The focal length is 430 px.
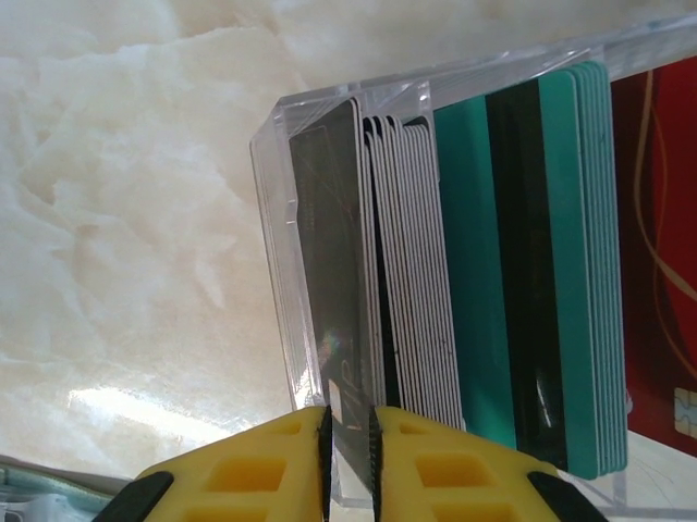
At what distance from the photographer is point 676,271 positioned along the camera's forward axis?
0.091m

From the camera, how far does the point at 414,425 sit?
7.9cm

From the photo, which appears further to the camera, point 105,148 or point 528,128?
point 105,148

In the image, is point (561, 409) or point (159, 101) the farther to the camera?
point (159, 101)

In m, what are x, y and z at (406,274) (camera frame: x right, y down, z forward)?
(0.012, 0.002, 0.089)

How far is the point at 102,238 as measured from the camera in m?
0.151

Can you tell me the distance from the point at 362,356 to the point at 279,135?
0.083 m

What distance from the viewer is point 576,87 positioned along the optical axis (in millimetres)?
80

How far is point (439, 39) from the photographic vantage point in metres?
0.136

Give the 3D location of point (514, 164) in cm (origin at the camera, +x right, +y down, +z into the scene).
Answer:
(3.5, -2.2, 9.1)

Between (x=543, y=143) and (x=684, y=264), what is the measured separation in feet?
0.132

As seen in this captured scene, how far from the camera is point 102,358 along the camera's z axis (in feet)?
0.515

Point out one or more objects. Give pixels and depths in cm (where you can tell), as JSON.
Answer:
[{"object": "dark grey card", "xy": [332, 273], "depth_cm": 10.7}, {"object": "credit cards", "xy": [512, 273], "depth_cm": 9.6}, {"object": "red card", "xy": [653, 216], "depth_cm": 9.2}, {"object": "clear tray", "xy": [284, 326]}]

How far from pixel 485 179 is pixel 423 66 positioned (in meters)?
0.061

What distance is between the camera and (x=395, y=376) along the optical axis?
9.3cm

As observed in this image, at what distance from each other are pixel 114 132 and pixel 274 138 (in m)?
0.055

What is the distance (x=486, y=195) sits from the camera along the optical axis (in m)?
0.097

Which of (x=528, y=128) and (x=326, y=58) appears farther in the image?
(x=326, y=58)
